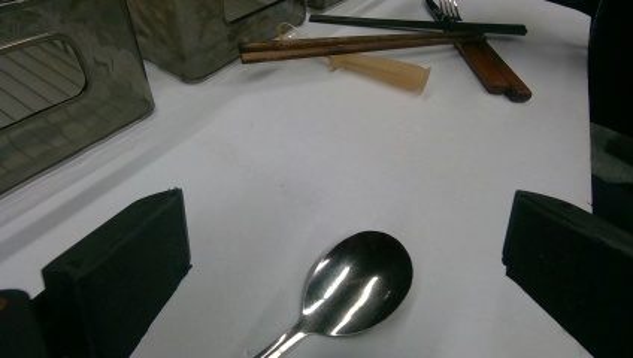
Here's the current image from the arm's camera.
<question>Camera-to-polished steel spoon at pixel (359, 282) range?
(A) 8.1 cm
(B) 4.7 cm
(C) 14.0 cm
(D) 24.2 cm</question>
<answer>(C) 14.0 cm</answer>
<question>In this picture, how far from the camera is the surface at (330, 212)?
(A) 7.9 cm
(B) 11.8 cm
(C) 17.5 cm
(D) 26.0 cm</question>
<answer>(C) 17.5 cm</answer>
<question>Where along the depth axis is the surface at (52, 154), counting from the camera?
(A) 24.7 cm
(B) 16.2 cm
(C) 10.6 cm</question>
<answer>(B) 16.2 cm</answer>
